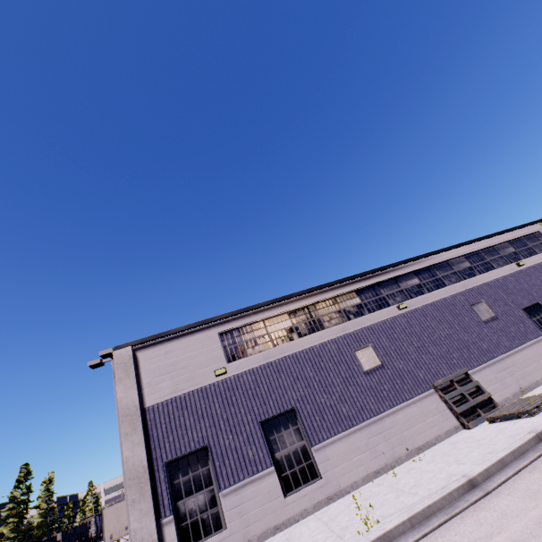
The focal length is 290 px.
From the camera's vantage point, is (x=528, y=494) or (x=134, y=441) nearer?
(x=528, y=494)

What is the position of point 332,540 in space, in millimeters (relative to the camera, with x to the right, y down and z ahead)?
(1448, 6402, 6718)

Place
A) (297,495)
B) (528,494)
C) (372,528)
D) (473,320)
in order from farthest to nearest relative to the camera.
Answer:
(473,320) → (297,495) → (372,528) → (528,494)

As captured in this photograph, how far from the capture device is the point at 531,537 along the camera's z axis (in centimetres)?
430

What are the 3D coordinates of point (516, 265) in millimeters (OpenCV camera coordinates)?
(14731, -269, 17035)

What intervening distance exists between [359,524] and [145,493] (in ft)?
22.0

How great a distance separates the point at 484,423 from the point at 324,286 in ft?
27.3

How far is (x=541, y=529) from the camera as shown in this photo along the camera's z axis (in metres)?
4.35

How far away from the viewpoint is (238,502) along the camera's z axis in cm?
953

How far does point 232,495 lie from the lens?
9.60 meters

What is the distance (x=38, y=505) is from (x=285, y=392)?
287 ft

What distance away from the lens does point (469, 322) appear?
1443cm

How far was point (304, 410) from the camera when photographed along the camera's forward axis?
11.3m

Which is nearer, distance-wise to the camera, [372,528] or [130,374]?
[372,528]

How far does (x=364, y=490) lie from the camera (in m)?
9.51

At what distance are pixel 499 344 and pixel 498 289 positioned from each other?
3577mm

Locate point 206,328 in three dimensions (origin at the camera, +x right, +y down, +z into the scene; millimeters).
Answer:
(-2896, 2638, 12805)

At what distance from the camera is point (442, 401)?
1208 cm

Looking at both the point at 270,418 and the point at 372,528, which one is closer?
the point at 372,528

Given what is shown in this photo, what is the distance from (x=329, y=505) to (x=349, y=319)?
23.9 ft

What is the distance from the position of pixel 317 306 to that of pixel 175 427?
7.94 meters

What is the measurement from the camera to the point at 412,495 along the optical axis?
284 inches

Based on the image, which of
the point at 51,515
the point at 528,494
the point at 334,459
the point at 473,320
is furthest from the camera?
the point at 51,515
